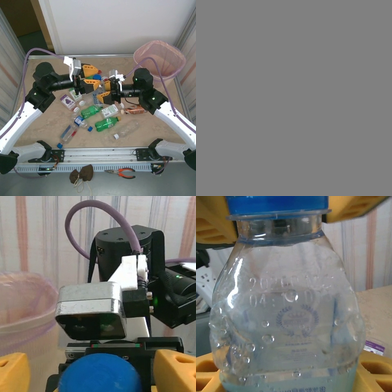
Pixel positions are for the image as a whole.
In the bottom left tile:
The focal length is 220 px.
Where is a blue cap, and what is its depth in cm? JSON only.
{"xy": [98, 385], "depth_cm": 8.7}
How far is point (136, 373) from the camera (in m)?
0.094
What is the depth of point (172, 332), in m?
0.778
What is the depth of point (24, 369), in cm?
8.9
